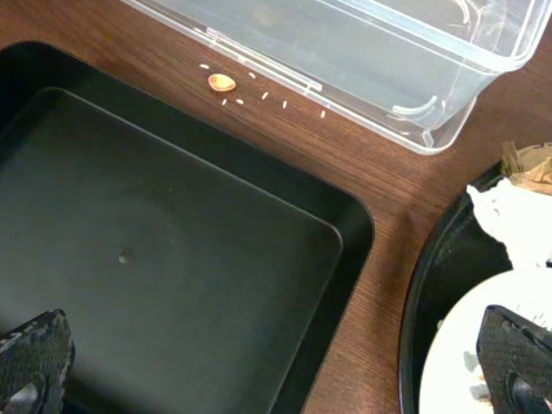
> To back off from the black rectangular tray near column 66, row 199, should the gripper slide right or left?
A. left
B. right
B. right
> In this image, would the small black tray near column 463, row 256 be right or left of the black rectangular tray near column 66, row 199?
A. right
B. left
A. right
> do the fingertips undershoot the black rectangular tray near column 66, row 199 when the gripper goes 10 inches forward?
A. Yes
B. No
B. No
